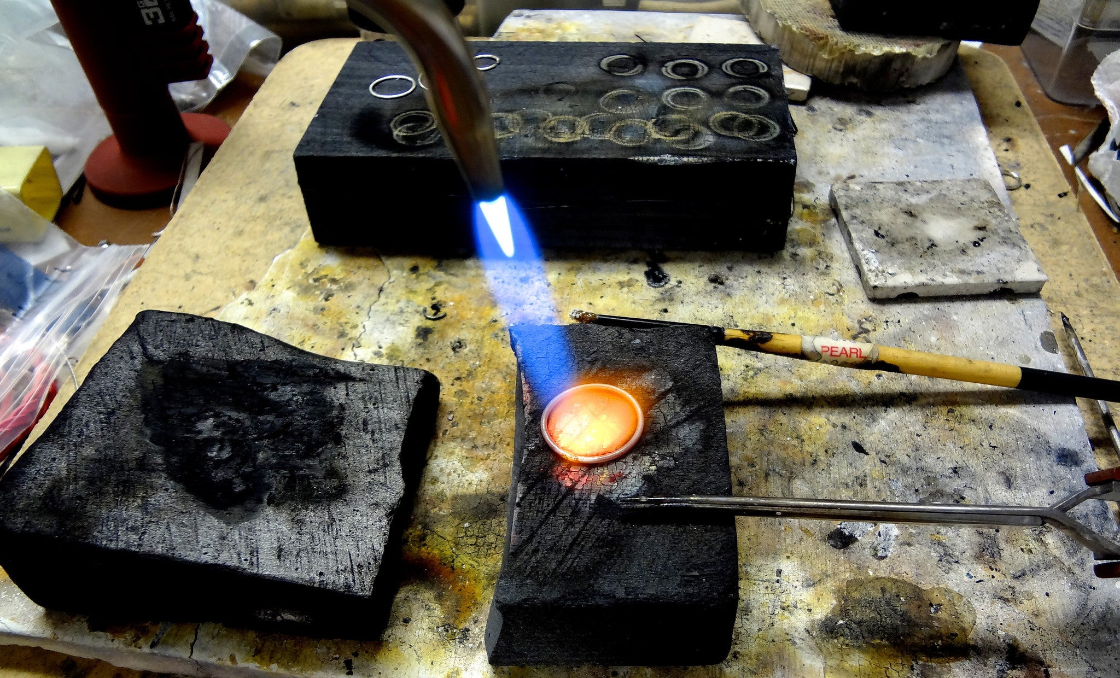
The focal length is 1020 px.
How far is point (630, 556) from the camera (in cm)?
24.8
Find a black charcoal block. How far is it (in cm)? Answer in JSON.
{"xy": [564, 149], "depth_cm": 33.6}
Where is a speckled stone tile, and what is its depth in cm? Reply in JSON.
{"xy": [934, 239], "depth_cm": 34.5}
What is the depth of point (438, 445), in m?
0.303
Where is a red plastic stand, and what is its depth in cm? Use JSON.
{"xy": [146, 169], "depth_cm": 42.8}
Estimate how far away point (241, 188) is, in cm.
39.4
